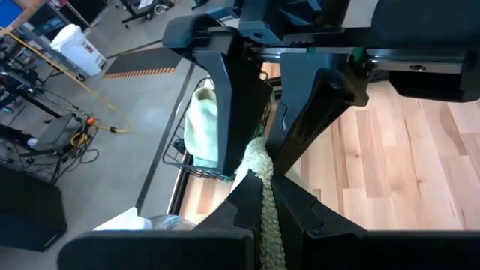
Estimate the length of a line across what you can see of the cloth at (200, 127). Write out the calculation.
Physical size ≈ 19.2 cm
Edges: (199, 88), (201, 166)
Apparent size = √((201 − 199)² + (166 − 88)²) = 78 px
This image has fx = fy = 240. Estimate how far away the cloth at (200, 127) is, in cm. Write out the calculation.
Depth = focal length × physical size / apparent size = 240 × 19.2 / 78 = 59.1 cm
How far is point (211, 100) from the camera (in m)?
0.573
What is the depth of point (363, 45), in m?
0.114
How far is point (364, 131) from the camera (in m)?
0.556
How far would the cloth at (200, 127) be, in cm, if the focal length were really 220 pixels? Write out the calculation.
Depth = focal length × physical size / apparent size = 220 × 19.2 / 78 = 54.2 cm
